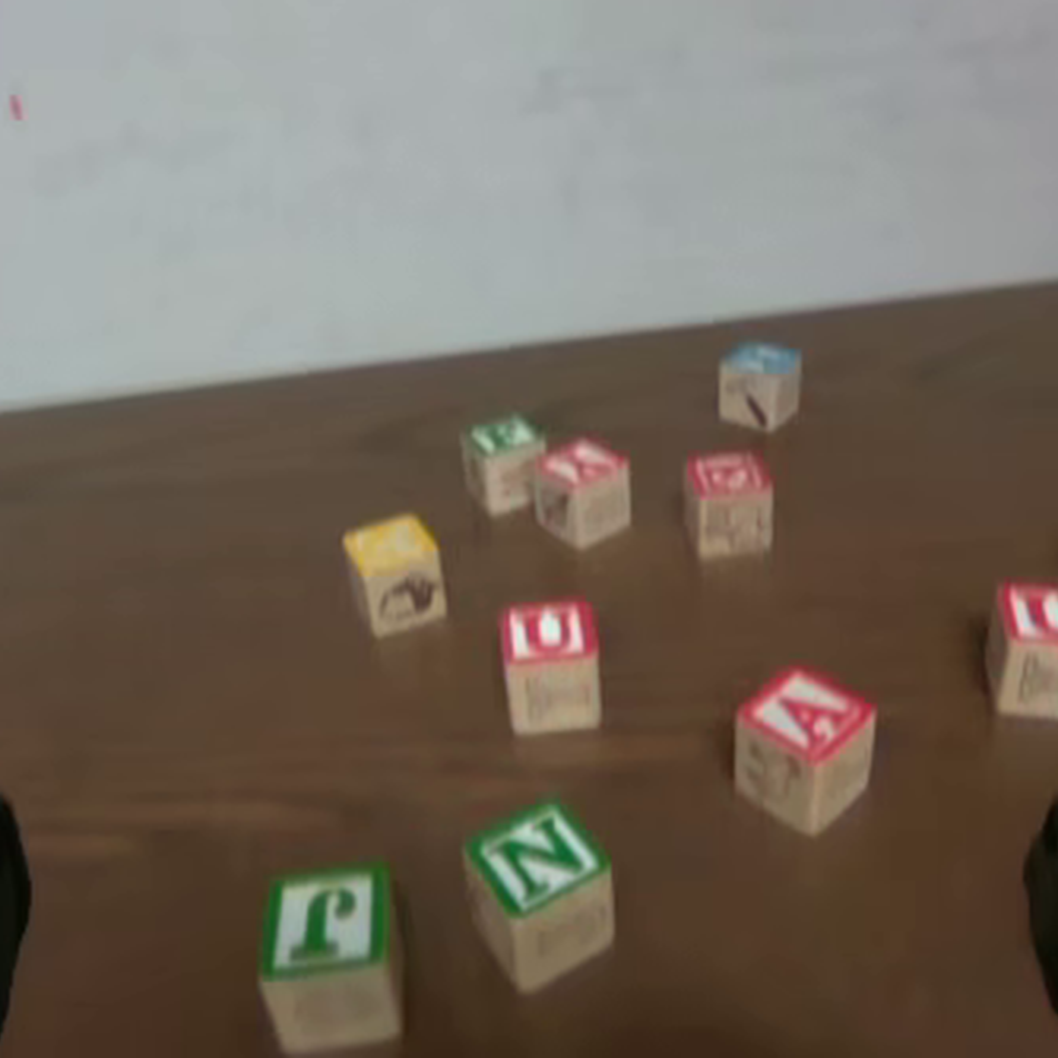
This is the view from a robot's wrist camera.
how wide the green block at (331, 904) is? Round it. ~0.03 meters
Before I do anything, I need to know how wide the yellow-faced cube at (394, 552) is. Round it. ~0.03 meters
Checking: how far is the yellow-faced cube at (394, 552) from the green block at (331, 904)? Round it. ~0.16 meters
